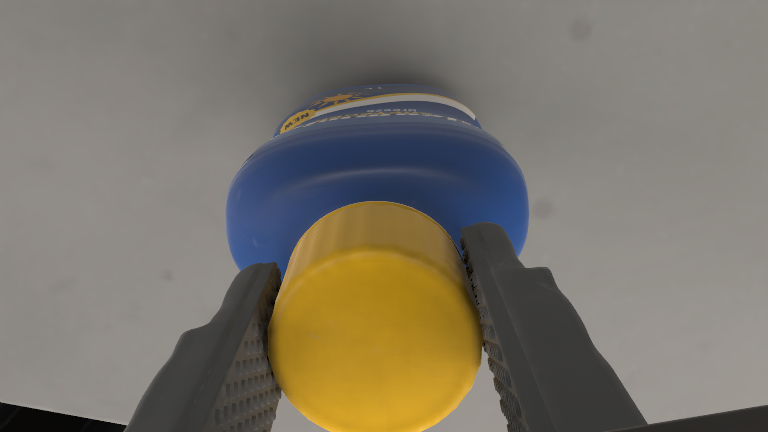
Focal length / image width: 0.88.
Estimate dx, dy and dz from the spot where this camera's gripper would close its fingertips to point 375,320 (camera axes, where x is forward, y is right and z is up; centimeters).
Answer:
(-3.6, 0.0, -0.4)

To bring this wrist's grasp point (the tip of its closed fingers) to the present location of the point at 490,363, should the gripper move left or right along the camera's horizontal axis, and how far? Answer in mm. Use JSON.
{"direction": "right", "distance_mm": 25}

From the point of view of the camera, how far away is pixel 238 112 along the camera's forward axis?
42.2 centimetres

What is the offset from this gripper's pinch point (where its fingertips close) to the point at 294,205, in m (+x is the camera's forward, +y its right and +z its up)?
(0.017, -0.025, 0.022)

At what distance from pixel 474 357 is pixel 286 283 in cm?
4.5

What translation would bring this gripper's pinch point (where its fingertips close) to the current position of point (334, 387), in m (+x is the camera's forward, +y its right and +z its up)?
(-0.031, -0.009, -0.020)

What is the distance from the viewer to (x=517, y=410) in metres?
0.100

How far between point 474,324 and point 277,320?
43mm

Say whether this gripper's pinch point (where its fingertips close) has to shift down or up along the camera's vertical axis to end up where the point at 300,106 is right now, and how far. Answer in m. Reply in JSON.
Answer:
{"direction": "up", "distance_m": 0.076}

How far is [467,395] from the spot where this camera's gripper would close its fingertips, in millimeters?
320

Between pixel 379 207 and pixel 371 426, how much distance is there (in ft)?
0.176

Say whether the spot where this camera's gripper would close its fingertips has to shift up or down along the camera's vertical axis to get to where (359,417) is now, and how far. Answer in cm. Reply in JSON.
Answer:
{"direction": "down", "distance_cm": 2.8}

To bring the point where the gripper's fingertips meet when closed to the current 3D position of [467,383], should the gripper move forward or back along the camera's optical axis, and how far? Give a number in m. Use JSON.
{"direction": "back", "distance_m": 0.032}

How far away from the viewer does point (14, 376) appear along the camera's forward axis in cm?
47.9

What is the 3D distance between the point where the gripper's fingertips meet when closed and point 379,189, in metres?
0.027

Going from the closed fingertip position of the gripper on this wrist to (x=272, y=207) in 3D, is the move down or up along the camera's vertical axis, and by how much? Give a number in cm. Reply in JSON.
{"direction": "up", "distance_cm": 2.1}

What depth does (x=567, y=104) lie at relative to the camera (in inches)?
16.50

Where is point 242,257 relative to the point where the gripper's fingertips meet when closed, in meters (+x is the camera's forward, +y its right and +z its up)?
(0.046, -0.046, 0.004)

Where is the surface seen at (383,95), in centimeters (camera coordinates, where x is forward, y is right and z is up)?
(33.6, 0.0, 6.0)

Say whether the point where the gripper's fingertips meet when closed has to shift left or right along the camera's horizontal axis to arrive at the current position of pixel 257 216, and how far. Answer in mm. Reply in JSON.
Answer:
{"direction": "left", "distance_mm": 38}
